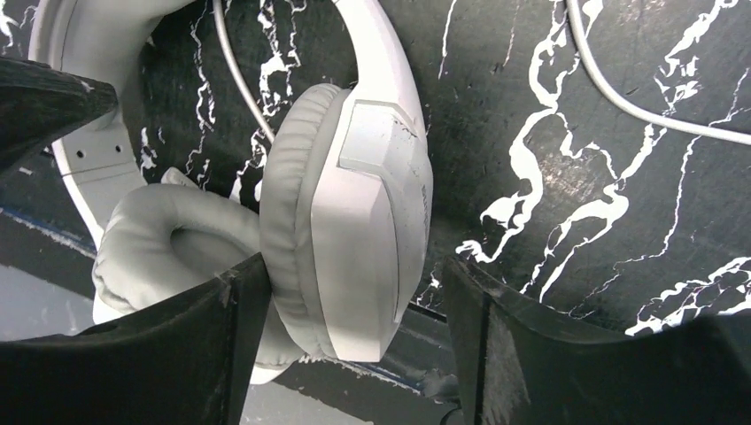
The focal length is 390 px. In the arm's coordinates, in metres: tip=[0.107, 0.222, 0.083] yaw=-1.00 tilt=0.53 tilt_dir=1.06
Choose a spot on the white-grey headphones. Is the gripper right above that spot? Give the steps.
White-grey headphones: at (337, 234)
Spot straight below the gripper: (355, 261)
Gap right in the image: about 0.001 m
Gap up in the image: about 0.022 m
Image right, in the arm's axes = (cos(yaw), sin(yaw)) = (cos(-1.00), sin(-1.00)) = (0.540, -0.841)
Image up, in the arm's axes = (-sin(yaw), cos(yaw)) = (0.841, 0.540)
Move = gap right * image right + gap up * image up = 0.001 * (0.540, -0.841) + 0.022 * (0.841, 0.540) = (0.019, 0.011) m
New position = tip + move = (0.107, 0.222) + (0.019, 0.011) = (0.126, 0.233) m
Distance to move = sqrt(0.019^2 + 0.011^2) = 0.022 m
Lined up (within 0.02 m)? 0.022 >= 0.02, so no
